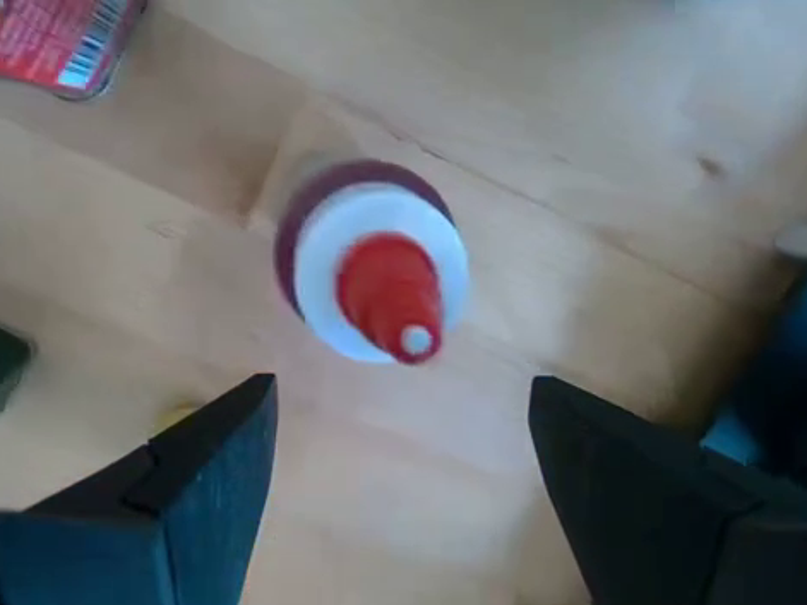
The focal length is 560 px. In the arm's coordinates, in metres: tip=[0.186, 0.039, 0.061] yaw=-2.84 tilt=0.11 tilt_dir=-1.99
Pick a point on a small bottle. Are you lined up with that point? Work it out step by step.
Small bottle: pixel (48, 43)
Spot straight below the gripper: (371, 295)
Error right in the image ≈ -0.072 m
Error up in the image ≈ 0.067 m
Image right, in the arm's axes = (cos(yaw), sin(yaw)) = (cos(-2.84), sin(-2.84)) = (-0.955, -0.297)
Image up, in the arm's axes = (-sin(yaw), cos(yaw)) = (0.297, -0.955)
Move = error right × image right + error up × image up = -0.072 × (-0.955, -0.297) + 0.067 × (0.297, -0.955) = (0.089, -0.043) m
New position = tip + move = (0.186, 0.039) + (0.089, -0.043) = (0.275, -0.004) m
Length of the move = √(0.089² + (-0.043)²) = 0.099 m
Lined up (within 0.02 m)? 0.099 ≥ 0.02, so no
